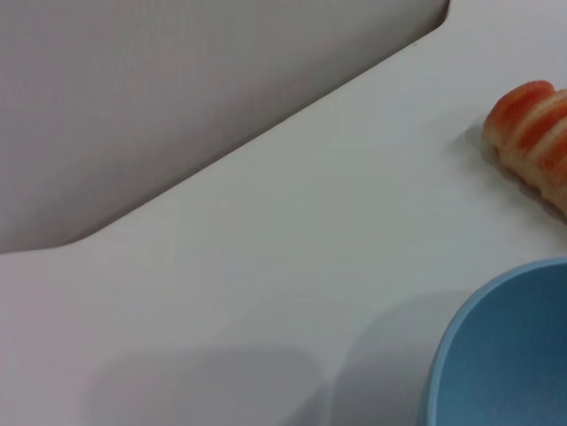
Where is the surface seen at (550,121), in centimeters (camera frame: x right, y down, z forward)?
(14.8, -5.1, 29.5)

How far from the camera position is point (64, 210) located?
30.6 cm

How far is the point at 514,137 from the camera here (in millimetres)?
304

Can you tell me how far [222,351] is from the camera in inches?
10.04

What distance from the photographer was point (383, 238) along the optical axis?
29.5 centimetres

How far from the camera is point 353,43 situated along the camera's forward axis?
0.393 meters

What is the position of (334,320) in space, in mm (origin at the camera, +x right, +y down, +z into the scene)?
(28, 52, 265)

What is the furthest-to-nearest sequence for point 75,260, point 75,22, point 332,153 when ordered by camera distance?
point 332,153 > point 75,260 > point 75,22

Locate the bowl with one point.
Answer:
(505, 355)

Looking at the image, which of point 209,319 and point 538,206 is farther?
point 538,206

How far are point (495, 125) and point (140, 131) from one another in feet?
0.667

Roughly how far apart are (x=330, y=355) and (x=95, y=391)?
0.353 ft

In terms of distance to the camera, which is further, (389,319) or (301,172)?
(301,172)

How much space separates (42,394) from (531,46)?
38.6 cm

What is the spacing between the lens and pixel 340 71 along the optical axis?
0.403 meters

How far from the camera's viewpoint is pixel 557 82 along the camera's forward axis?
1.226 ft

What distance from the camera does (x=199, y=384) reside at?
0.805 feet

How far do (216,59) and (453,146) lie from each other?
153mm
